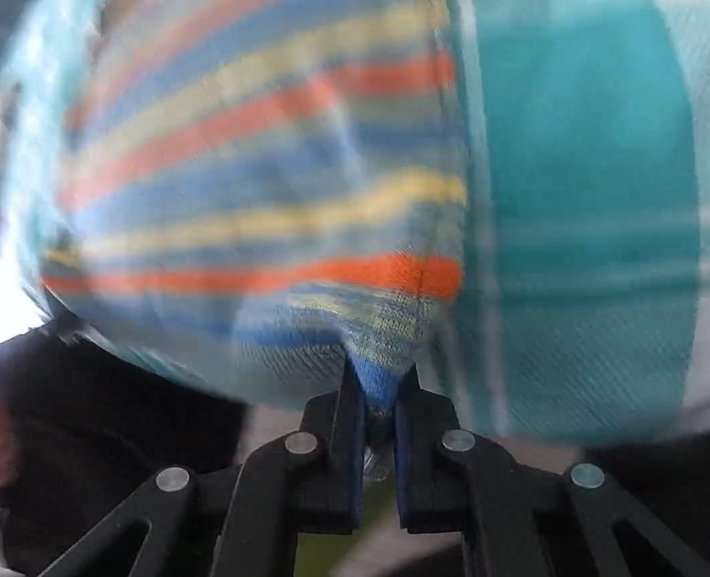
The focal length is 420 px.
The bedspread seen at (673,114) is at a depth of 8.3 centimetres.
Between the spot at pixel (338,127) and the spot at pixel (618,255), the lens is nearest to the spot at pixel (618,255).
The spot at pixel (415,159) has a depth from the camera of 12.2 centimetres.
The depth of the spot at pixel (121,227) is 20.5 centimetres.
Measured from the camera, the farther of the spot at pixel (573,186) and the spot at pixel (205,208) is the spot at pixel (205,208).
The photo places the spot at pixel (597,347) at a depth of 10.2 centimetres.
